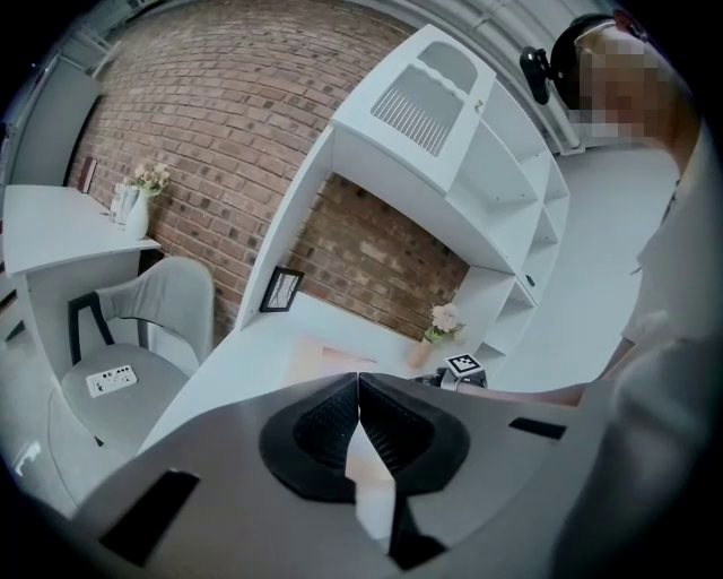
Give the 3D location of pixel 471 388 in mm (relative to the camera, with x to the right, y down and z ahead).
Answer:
(205, 181, 255)

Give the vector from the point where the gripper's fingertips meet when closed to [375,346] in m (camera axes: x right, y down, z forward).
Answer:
(0.058, 0.183, 0.579)

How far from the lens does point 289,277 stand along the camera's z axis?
0.521m

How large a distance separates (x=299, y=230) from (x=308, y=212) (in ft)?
0.251

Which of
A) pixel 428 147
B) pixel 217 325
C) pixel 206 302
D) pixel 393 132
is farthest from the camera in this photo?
pixel 217 325

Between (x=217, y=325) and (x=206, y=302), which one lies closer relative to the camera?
(x=206, y=302)

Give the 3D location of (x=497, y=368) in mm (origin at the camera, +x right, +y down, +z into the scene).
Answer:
(637, 363, 624)

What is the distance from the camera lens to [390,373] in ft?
1.765

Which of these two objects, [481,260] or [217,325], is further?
[217,325]

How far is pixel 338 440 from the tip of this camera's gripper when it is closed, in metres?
0.050

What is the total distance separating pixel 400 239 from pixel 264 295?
55.5cm

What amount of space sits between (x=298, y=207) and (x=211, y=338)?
0.458 metres

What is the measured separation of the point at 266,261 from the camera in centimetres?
35.2

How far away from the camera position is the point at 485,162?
1.511ft

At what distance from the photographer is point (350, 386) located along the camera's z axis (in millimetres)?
92

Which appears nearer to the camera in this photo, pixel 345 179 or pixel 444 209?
pixel 444 209

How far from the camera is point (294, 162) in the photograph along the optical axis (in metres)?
0.535

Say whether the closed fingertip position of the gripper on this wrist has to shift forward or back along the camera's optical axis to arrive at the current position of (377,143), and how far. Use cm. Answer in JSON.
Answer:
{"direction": "forward", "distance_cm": 17.9}

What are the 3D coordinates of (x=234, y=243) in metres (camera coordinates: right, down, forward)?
(-0.492, -0.181, 0.572)

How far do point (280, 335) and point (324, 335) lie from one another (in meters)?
0.168

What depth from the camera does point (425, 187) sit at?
0.356m

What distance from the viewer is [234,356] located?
0.286 m

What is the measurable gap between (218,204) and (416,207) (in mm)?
734

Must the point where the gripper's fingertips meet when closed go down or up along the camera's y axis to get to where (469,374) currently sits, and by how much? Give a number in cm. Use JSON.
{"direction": "down", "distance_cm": 10.9}

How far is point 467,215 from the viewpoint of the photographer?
1.248 ft

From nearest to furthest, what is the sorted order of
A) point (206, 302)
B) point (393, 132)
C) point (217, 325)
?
1. point (393, 132)
2. point (206, 302)
3. point (217, 325)

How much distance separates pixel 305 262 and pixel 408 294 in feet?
1.538
